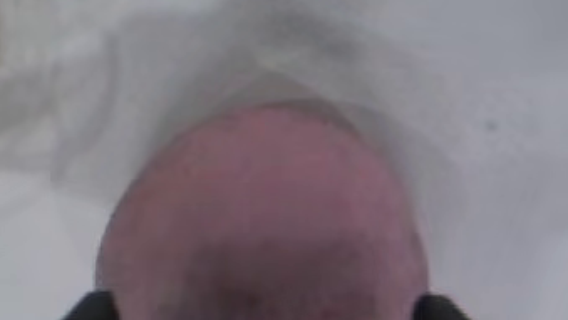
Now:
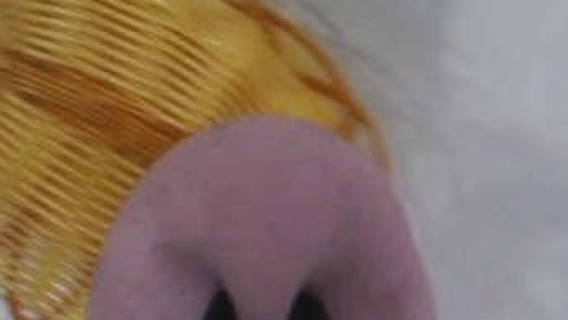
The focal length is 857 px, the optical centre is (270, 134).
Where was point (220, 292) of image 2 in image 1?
moved
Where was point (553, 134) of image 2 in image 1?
out of view
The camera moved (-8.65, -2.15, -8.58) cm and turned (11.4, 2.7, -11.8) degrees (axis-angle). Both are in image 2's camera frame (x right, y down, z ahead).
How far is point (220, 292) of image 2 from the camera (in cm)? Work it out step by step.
Match in image 1: it moved, so can't triangulate
Estimated depth ~ 11.8 cm
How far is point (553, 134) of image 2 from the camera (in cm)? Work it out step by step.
Match in image 1: out of view, so can't triangulate
Estimated depth ~ 25.8 cm
